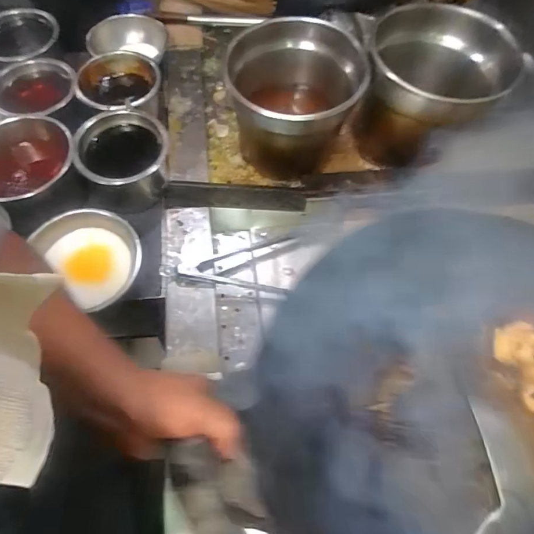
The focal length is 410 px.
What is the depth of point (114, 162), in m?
0.665
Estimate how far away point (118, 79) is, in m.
0.757
